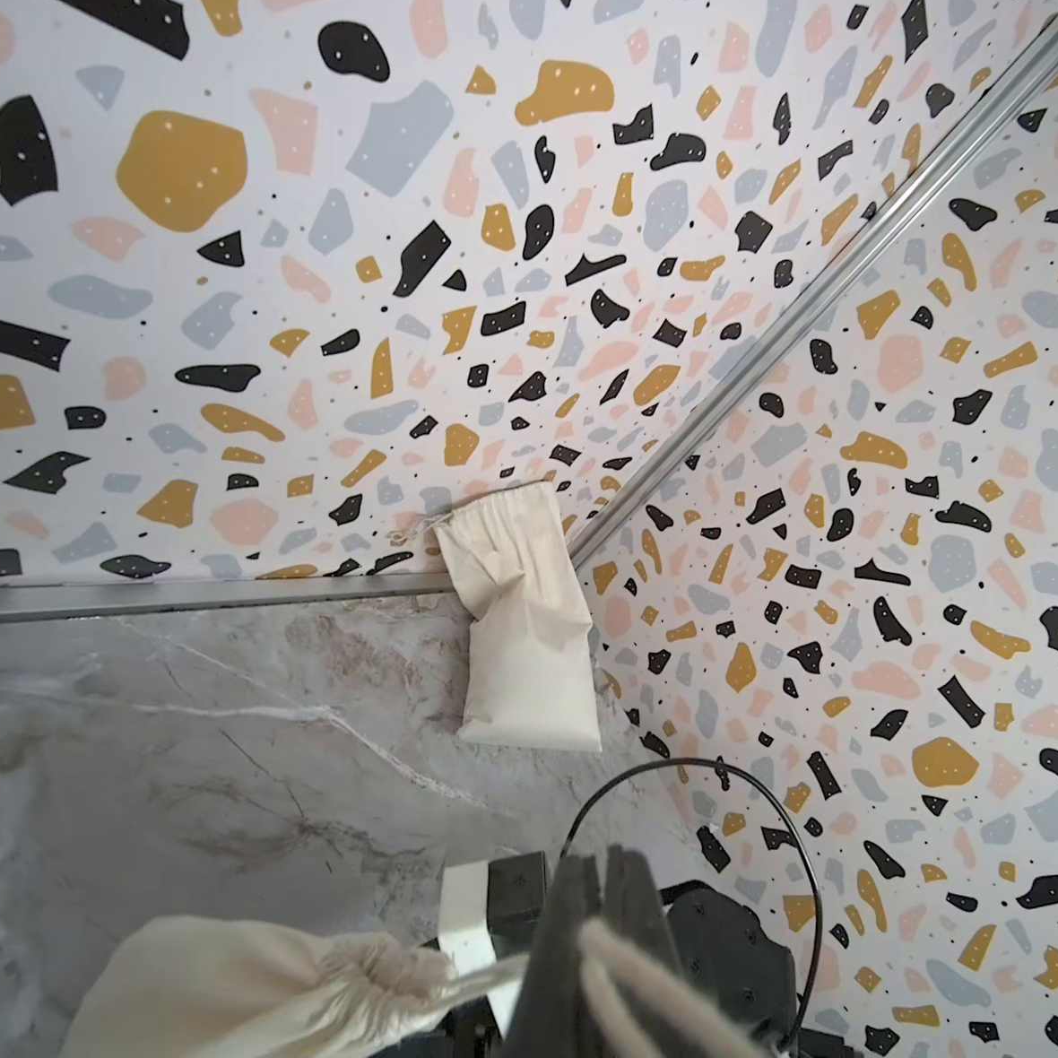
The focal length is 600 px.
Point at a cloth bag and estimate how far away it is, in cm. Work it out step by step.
Pixel: (500, 536)
Edges: (471, 628), (590, 614)
Size in the image = √((590 − 471)² + (628 − 614)²) = 120 px
Actual size ≈ 13.8 cm
Depth = focal length × actual size ÷ size in the image = 600 × 13.8 ÷ 120 = 69.0 cm
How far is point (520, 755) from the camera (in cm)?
67.1
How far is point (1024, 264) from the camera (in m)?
0.65
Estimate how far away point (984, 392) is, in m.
0.67
